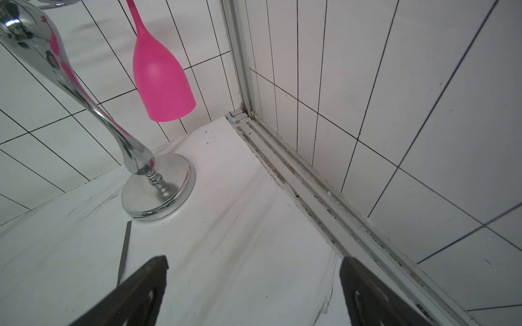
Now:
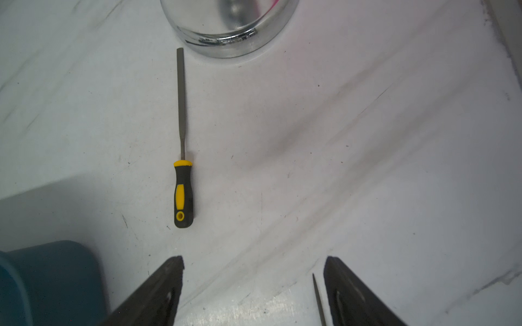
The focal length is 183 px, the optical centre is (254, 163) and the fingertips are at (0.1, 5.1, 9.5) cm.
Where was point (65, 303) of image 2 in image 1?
out of view
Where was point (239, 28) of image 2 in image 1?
[166, 201]
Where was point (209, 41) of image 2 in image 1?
[148, 214]
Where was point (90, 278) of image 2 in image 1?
out of view
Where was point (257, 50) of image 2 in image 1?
[174, 211]
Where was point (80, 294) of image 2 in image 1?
out of view
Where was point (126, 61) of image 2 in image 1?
[92, 237]
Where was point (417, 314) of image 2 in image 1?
out of view
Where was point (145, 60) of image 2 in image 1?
[105, 233]
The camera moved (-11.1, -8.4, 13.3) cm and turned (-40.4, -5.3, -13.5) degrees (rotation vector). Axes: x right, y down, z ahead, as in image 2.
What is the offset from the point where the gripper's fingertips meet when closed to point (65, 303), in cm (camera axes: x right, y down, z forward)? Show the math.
Same point in image 1: out of view, so can't triangulate
Estimated depth: about 15.8 cm
Right of the camera: about -16.4 cm
Down from the camera: about 11.3 cm
From the fingertips = (right, down, depth) - fingertips = (-16.4, 11.3, 15.8) - (0.1, 5.1, 9.5) = (-16.5, 6.2, 6.3) cm
Between the fingers? no
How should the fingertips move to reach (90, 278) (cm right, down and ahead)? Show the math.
Same point in image 1: out of view, so can't triangulate
Estimated depth: about 18.5 cm
Right of the camera: about -16.6 cm
Down from the camera: about 10.9 cm
From the fingertips = (right, down, depth) - fingertips = (-16.6, 10.9, 18.5) - (0.1, 5.1, 9.5) = (-16.7, 5.8, 9.0) cm
Between the fingers? no
